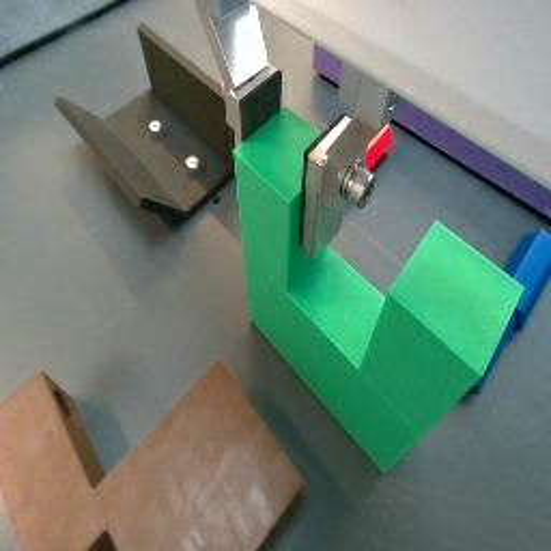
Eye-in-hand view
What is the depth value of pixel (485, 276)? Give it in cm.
Around 10.9 cm.

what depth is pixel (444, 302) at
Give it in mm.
Around 105 mm.

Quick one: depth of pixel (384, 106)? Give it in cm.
Around 10.3 cm.

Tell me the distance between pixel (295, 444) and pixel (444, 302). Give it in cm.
Around 10.5 cm.

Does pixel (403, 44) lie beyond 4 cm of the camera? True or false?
True.

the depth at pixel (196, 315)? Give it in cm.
Around 21.5 cm.

